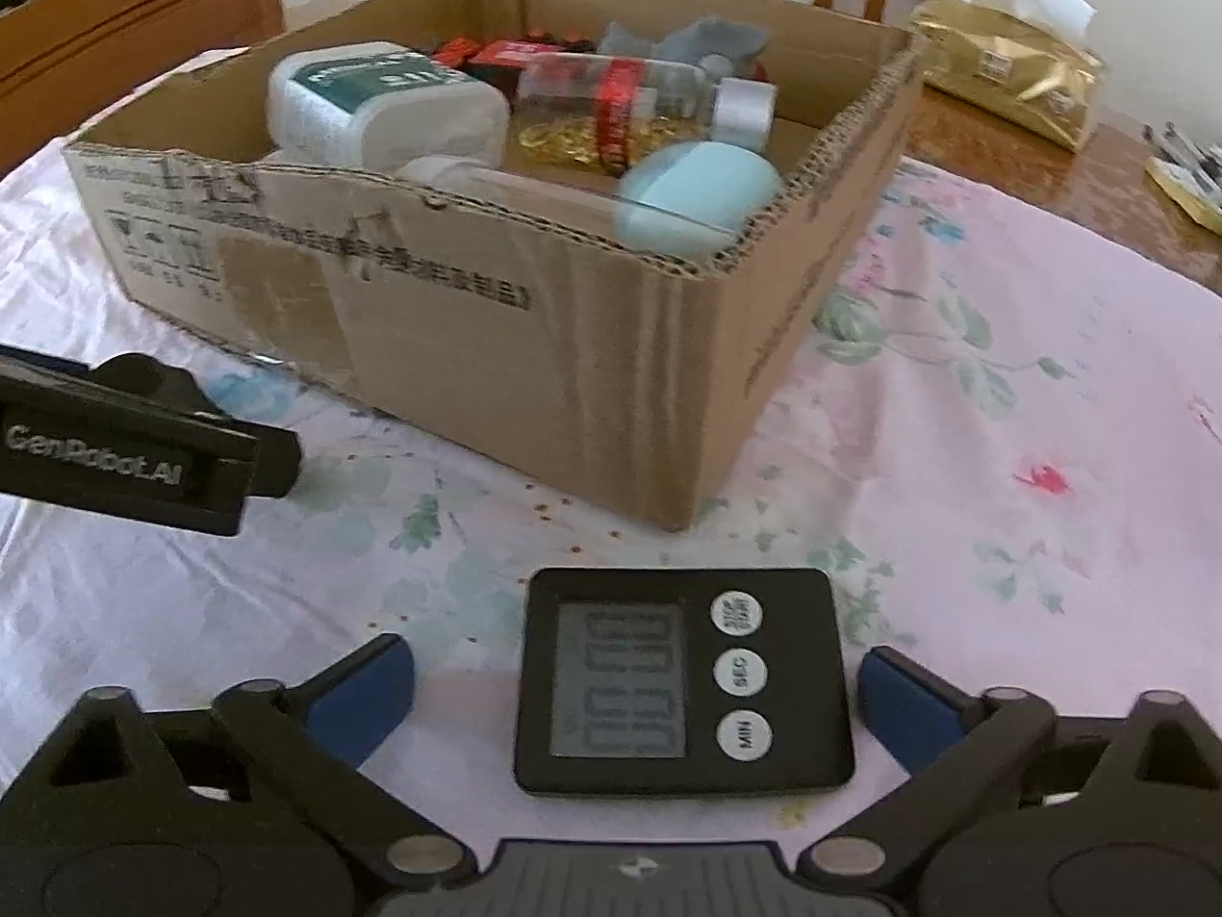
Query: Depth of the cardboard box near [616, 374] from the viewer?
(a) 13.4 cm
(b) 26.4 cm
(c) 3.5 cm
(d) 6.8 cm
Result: a
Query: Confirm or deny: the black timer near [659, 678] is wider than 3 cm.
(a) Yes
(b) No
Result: a
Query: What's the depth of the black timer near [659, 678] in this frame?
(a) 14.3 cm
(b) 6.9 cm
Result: a
